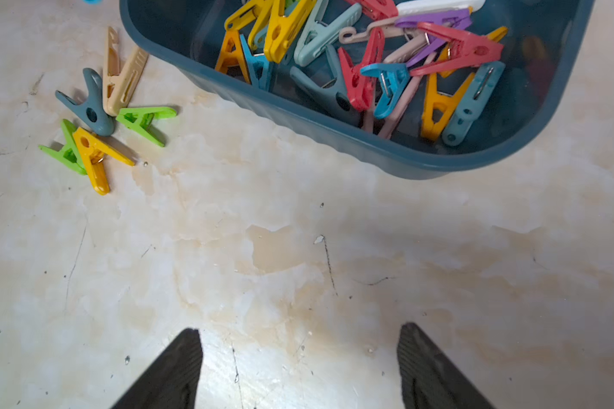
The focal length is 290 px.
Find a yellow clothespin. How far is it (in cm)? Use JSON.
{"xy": [119, 78], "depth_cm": 23.3}
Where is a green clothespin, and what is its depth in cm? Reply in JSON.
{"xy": [136, 117], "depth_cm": 23.6}
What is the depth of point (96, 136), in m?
0.237
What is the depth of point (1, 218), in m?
0.234
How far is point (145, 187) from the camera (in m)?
0.220
